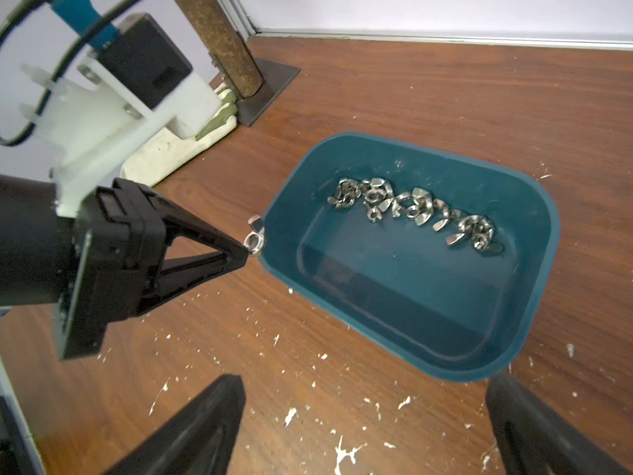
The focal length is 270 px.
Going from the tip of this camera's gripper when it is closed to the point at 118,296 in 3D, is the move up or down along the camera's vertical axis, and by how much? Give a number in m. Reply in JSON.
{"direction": "up", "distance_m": 0.025}

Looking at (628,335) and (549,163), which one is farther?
(549,163)

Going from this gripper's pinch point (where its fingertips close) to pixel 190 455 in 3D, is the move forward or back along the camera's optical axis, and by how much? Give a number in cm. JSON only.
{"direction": "back", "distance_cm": 2.1}

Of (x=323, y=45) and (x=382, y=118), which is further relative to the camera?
(x=323, y=45)

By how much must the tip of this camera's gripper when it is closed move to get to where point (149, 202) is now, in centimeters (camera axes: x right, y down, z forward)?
(-10.5, -6.9, 6.9)

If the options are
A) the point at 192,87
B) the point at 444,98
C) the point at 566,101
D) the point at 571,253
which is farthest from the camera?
the point at 444,98

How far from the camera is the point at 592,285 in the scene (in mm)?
194

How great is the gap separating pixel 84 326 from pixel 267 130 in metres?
0.411

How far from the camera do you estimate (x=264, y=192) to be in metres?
0.415

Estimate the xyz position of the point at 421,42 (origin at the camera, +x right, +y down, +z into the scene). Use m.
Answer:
(0.182, -0.310, 0.435)

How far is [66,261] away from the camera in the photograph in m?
0.142

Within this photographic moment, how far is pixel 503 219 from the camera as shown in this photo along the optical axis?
230 millimetres

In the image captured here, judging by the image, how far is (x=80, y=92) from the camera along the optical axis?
0.455ft

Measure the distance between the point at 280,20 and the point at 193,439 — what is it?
749mm

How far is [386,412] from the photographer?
0.220 metres

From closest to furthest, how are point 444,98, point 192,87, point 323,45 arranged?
1. point 192,87
2. point 444,98
3. point 323,45

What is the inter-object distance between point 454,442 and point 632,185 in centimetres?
27.5

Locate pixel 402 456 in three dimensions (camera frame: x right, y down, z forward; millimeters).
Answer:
(69, 162, 202)

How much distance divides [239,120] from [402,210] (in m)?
0.381

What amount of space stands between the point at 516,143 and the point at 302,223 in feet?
0.874

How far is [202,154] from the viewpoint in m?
0.531

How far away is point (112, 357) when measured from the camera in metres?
0.382

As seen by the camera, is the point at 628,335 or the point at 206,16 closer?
the point at 628,335

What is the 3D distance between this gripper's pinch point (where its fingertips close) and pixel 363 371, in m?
0.165

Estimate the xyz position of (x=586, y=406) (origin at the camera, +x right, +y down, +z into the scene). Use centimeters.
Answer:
(19.6, 11.5, 16.7)

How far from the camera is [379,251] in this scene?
286 mm

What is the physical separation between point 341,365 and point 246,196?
277 millimetres
